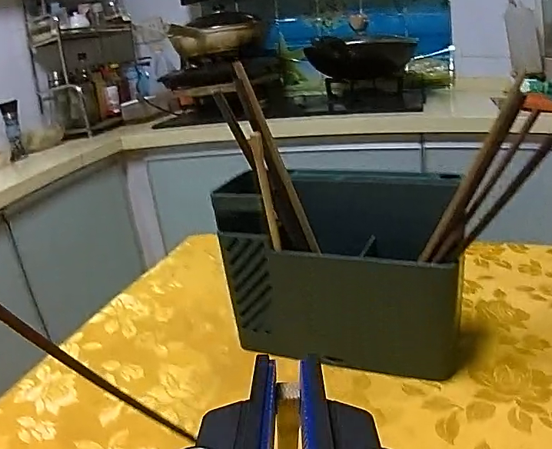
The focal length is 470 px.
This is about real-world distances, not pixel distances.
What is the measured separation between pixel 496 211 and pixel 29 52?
5.092 ft

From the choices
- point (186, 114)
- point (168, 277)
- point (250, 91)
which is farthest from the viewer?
point (186, 114)

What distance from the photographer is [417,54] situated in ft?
4.751

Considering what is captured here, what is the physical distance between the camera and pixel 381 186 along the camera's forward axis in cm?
37.9

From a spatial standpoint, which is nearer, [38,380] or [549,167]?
[38,380]

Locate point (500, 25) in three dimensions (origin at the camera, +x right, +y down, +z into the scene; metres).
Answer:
(0.723, -0.661, 1.326)

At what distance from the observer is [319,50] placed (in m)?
1.178

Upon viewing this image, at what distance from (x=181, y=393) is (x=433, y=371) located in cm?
22.6

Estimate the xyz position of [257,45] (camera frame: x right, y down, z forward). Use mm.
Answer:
(-58, -535, 1346)

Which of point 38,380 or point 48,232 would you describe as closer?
point 38,380

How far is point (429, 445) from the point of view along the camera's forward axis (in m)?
0.310

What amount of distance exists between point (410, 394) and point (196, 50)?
1185 millimetres

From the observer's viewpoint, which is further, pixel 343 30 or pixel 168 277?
pixel 343 30

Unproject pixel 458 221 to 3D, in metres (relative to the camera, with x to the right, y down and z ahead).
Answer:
(0.140, -0.004, 0.347)

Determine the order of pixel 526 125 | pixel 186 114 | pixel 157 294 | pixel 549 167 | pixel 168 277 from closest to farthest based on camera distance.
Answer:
pixel 526 125 → pixel 157 294 → pixel 168 277 → pixel 549 167 → pixel 186 114

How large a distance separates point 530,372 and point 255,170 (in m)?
0.296

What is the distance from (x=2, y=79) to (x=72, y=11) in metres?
0.344

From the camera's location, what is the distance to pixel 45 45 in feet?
4.596

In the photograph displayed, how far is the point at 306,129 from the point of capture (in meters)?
1.096

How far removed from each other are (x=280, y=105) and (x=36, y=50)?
86.1cm

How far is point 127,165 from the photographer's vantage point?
129.6cm

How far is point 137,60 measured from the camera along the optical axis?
1707 mm

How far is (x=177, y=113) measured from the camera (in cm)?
148.5
